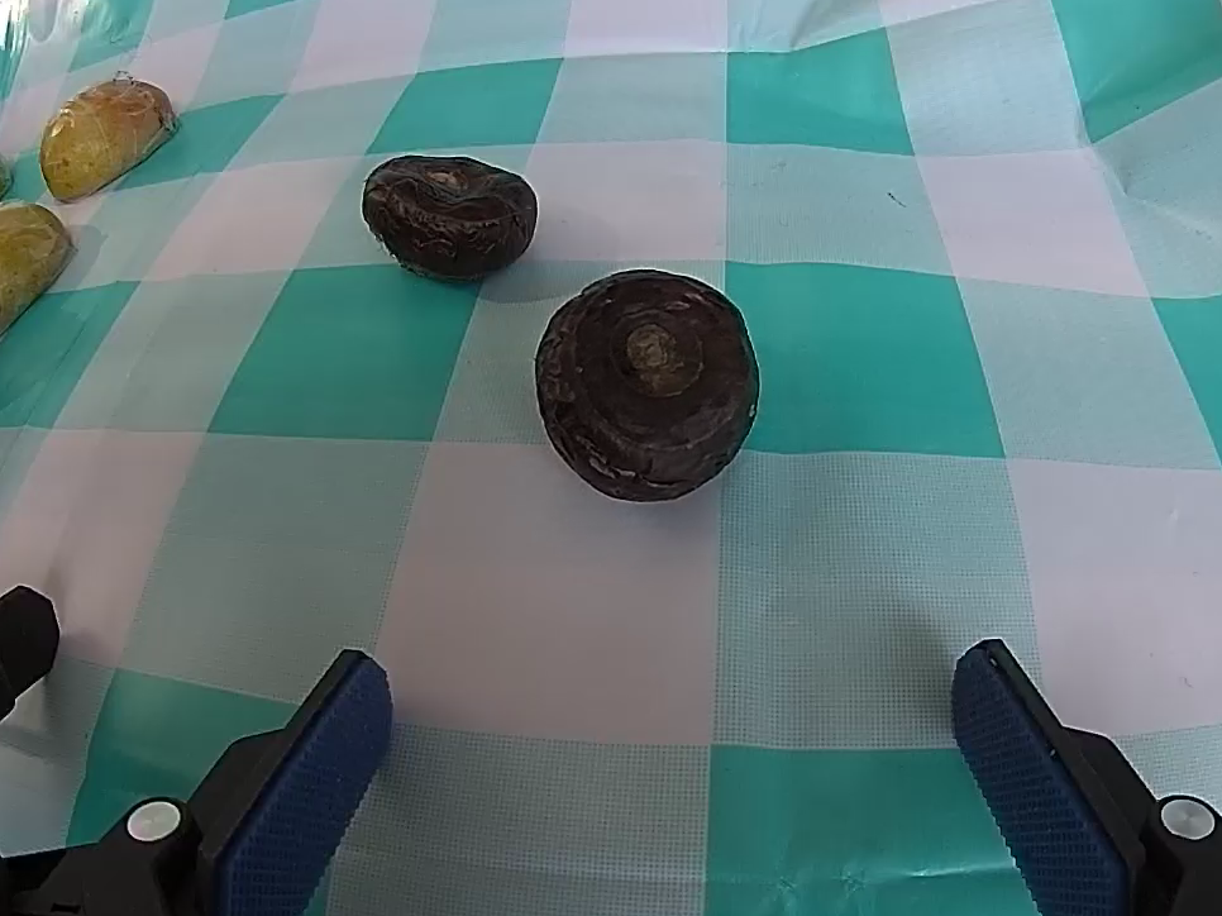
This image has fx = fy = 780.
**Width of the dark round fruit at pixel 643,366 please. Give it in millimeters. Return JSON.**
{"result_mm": 38}

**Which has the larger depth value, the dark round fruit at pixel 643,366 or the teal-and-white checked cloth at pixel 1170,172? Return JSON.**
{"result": "teal-and-white checked cloth"}

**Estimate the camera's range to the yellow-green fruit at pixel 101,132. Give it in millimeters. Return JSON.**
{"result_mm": 222}

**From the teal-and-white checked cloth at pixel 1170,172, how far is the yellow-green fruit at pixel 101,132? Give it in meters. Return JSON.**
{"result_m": 0.368}

